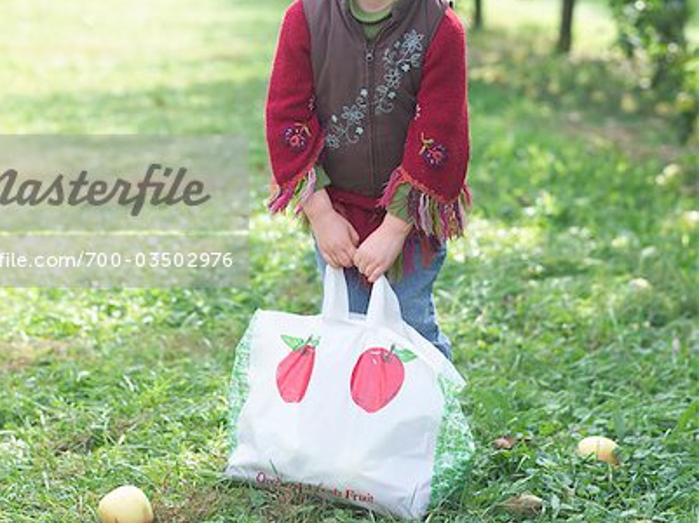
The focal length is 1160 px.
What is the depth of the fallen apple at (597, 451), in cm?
303.3
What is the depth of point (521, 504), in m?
2.787
